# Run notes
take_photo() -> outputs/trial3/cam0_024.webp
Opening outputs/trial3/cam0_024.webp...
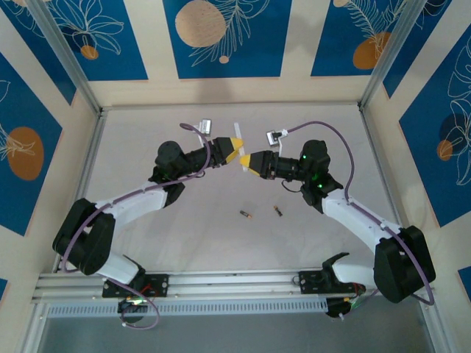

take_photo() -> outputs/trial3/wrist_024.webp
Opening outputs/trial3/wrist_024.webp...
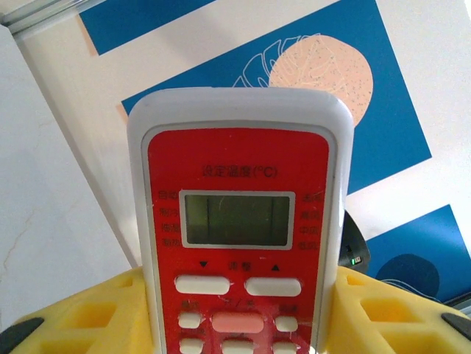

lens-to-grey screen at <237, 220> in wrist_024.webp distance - 0.073 meters
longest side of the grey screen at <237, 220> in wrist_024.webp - 0.026 meters
